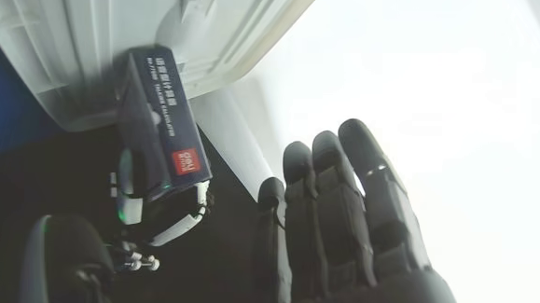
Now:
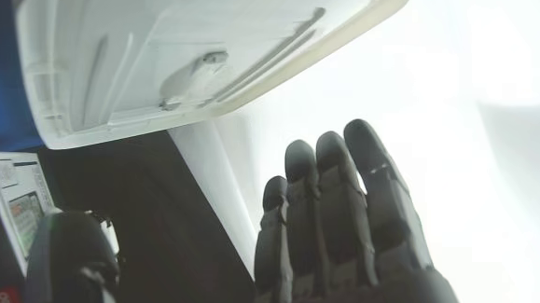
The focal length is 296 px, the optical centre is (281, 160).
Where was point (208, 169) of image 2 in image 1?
[229, 138]
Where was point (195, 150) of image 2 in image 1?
[213, 120]
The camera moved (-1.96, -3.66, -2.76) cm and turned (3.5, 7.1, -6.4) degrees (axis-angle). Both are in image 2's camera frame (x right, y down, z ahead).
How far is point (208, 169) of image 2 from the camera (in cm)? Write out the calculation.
Match in image 1: (229, 138)
Lens distortion: small
With the camera's turn undone = (229, 138) rotated by (-3.5, -7.1, 6.4) degrees = (192, 148)
Shift in y = 148 - 169 = -21 px
Pixels from centre = 148 - 160 = -12 px
Depth = (focal length * move down - pixels from centre * move ahead) / shift = (296 * (-3.66) - (-12) * (-2.76)) / (-21) = (-1083.36 - 33.12) / (-21) = -1116.48 / (-21) = 53.2 cm
